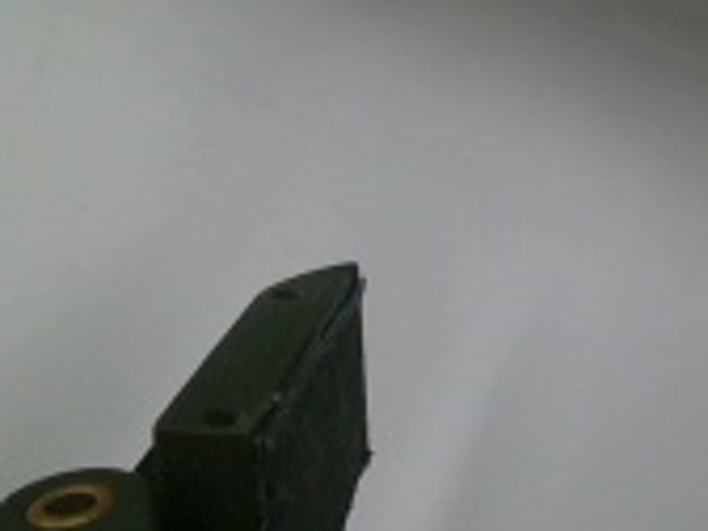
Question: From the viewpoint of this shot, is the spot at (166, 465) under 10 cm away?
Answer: yes

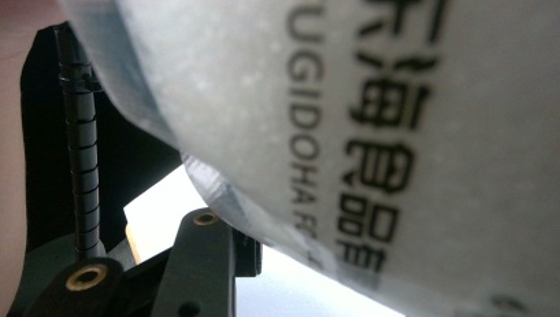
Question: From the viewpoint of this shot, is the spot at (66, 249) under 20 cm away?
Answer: no

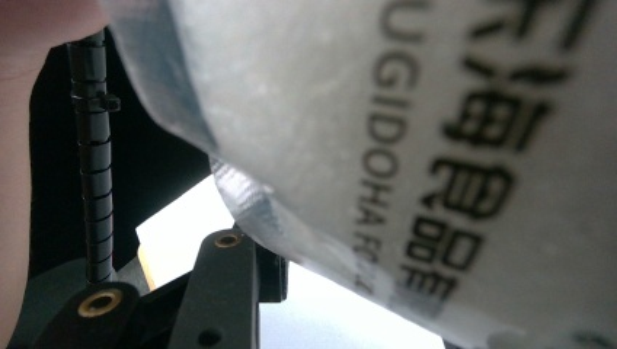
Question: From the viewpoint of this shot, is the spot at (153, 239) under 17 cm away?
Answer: no

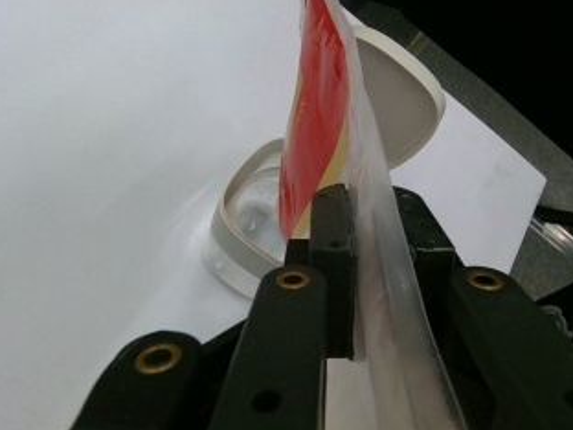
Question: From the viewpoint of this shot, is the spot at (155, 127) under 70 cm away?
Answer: yes

